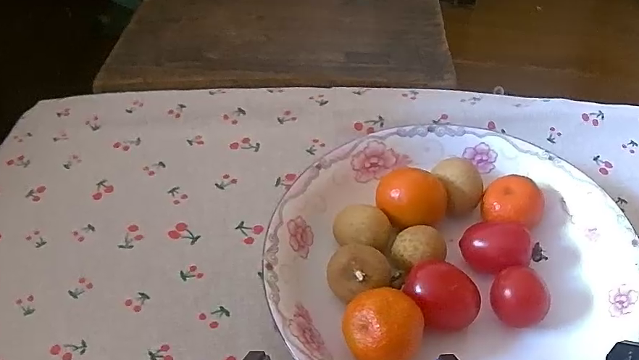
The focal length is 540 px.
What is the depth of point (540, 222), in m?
0.281
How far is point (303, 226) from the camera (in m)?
0.260
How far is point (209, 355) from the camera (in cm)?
23.6
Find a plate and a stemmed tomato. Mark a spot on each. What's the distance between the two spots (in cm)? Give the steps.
Plate: pixel (611, 259), depth ~ 25.3 cm
Stemmed tomato: pixel (497, 246), depth ~ 24.8 cm
Gap in the image plane ~ 6.4 cm
Depth gap = 25.3 - 24.8 = 0.5 cm
Straight-line distance = sqrt(gap in the image plane**2 + depth gap**2) = sqrt(6.4**2 + 0.5**2) = 6.4 cm
